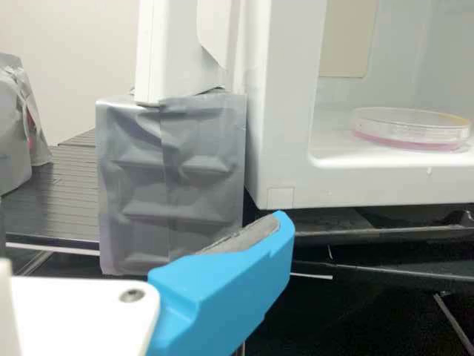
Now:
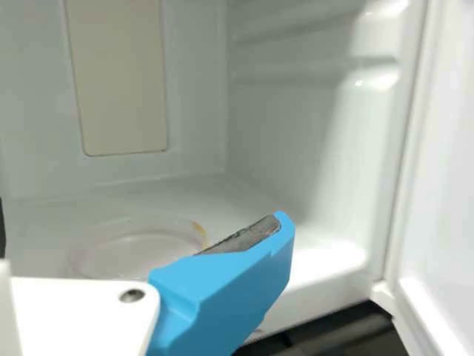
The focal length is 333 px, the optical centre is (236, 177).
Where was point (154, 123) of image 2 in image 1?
[362, 48]
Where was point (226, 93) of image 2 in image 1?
[430, 24]
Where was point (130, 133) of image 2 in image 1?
[340, 55]
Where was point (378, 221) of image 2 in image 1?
out of view
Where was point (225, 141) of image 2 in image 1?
[420, 71]
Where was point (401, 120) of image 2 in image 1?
out of view
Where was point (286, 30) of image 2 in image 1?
out of view
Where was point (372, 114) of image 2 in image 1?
out of view
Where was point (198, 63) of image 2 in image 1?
out of view
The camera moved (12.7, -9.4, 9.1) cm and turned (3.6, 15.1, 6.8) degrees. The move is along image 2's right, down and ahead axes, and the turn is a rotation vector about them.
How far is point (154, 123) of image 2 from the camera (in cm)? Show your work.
In image 1: (362, 48)
Lens distortion: small
Without the rotation = (362, 48) rotated by (-3.6, -15.1, -6.8) degrees = (254, 70)
Shift in x = 254 - 154 = 100 px
Pixels from centre = 254 - 236 = 18 px
Depth = (focal length × move right - pixels from centre × move ahead) / shift = (333 × 12.7 - 18 × 9.1) / 100 = (4229.1 - 163.8) / 100 = 4065.3 / 100 = 40.7 cm
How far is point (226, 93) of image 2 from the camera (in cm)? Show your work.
In image 1: (430, 24)
Lens distortion: small
Without the rotation = (430, 24) rotated by (-3.6, -15.1, -6.8) degrees = (308, 48)
Shift in x = 308 - 226 = 82 px
Pixels from centre = 308 - 236 = 72 px
Depth = (focal length × move right - pixels from centre × move ahead) / shift = (333 × 12.7 - 72 × 9.1) / 82 = (4229.1 - 655.2) / 82 = 3573.9 / 82 = 43.6 cm
